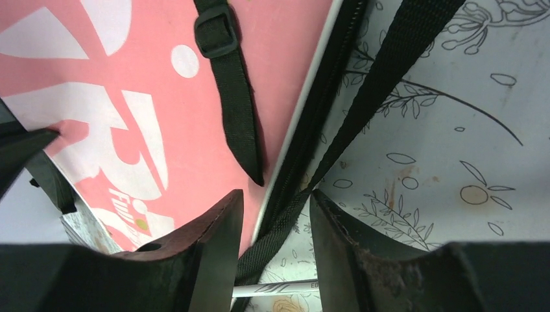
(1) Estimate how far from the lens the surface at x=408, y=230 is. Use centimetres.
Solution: 12.5 centimetres.
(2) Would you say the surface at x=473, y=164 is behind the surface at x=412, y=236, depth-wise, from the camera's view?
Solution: No.
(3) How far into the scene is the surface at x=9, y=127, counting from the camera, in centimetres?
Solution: 17.6 centimetres.
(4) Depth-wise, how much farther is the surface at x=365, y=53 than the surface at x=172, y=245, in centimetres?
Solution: 3.6 centimetres.
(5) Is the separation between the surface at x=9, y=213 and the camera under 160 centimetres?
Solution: Yes.
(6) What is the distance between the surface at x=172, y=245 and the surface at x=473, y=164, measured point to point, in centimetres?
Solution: 10.4 centimetres.
